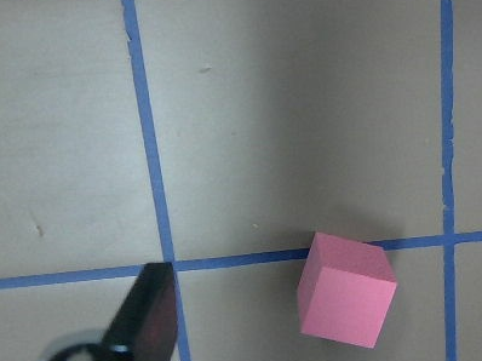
Q: what sideways move puts the gripper in line with the pink cube at [346, 287]? Answer in inches.
A: 0.7 inches right
Q: Give the up/down error between the gripper's forward axis and the pink cube at [346, 287], measured in the wrist camera view. Answer in inches.
A: 5.1 inches down
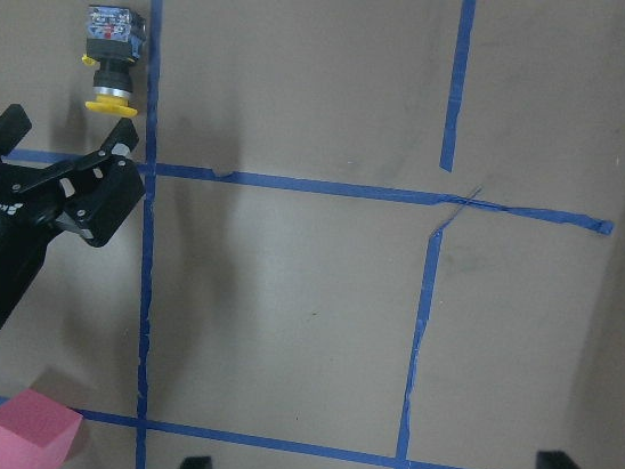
Q: what sideways move puts the gripper in line with the pink cube at [26, 436]? Answer in inches.
A: 10.8 inches left
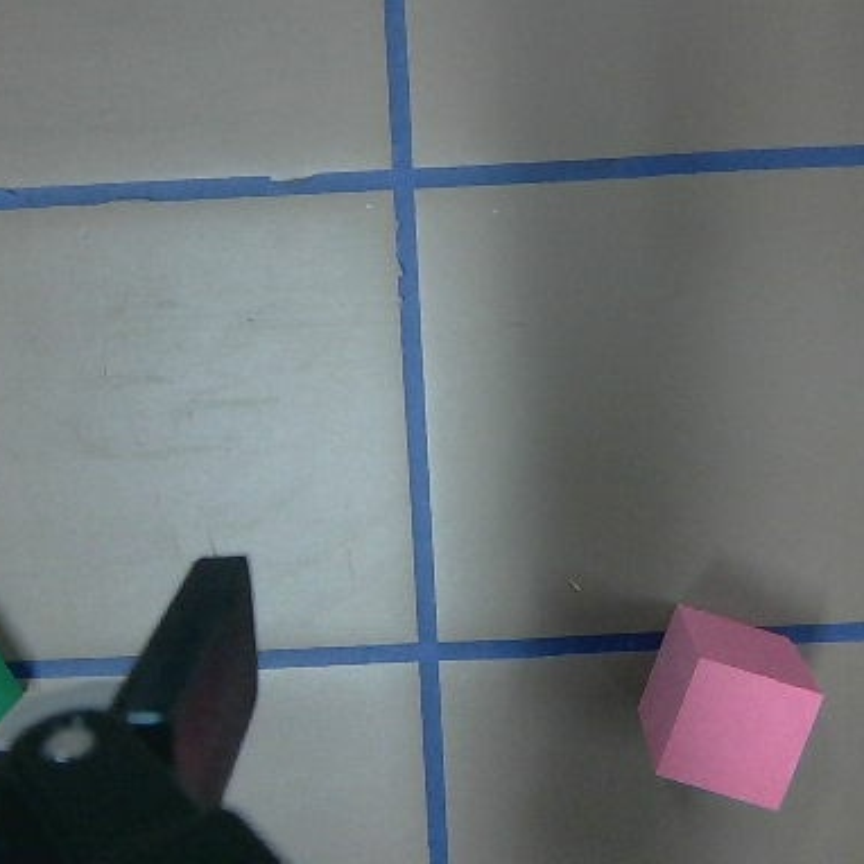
Q: what sideways move puts the gripper in line with the pink cube at [733, 700]? Answer in inches.
A: 3.5 inches right
